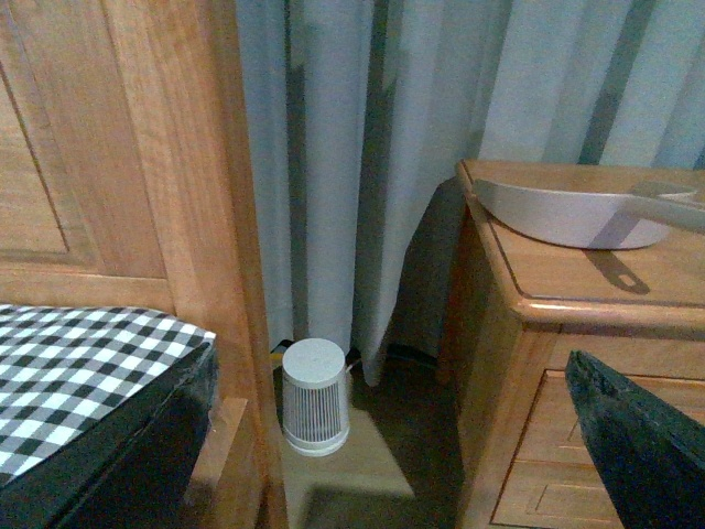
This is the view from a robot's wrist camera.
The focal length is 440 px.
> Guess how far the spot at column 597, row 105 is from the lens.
Close to 709mm.
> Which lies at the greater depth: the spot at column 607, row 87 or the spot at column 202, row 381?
The more distant is the spot at column 607, row 87.
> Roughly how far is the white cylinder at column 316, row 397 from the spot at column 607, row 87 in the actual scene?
The distance is about 692mm.
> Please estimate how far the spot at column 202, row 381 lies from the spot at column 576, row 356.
Around 84mm.
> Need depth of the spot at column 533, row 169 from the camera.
I'd say 704mm.
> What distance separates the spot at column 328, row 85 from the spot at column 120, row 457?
It's about 657mm.
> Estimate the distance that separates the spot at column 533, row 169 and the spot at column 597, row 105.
About 151mm apart.
